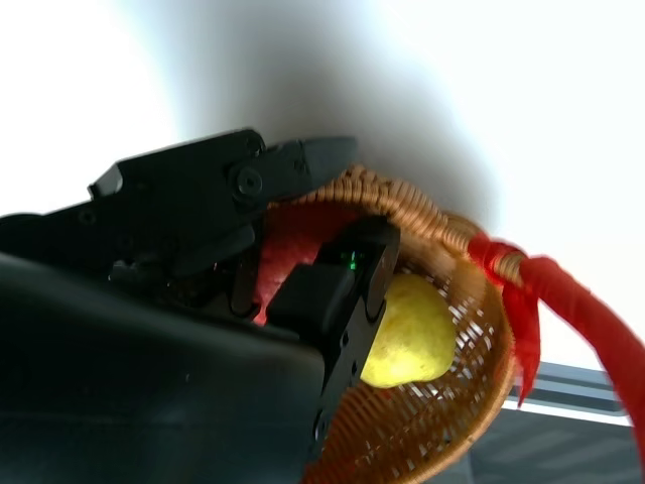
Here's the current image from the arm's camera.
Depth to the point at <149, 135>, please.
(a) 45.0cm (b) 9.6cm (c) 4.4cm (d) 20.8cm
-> d
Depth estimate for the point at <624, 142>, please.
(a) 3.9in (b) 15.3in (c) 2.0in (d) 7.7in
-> d
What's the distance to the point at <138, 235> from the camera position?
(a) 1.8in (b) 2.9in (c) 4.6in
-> b
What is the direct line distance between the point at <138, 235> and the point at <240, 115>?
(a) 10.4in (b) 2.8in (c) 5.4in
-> c
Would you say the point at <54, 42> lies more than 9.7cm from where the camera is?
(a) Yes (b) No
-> a
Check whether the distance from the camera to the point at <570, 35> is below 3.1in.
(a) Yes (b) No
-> b
